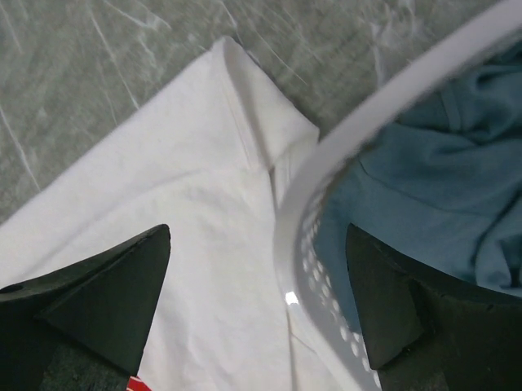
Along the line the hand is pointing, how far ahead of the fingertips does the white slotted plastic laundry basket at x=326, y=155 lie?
Around 2.5 cm
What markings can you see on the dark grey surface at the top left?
Pale streaks and mottling
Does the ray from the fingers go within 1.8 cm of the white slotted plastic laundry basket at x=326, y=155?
No
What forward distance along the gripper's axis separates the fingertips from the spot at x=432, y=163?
Around 3.7 cm
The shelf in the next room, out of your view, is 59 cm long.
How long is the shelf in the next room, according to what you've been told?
The shelf in the next room is 59 cm long.
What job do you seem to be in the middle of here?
Handling laundry
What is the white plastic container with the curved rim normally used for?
It is normally used for holding or carrying laundry.
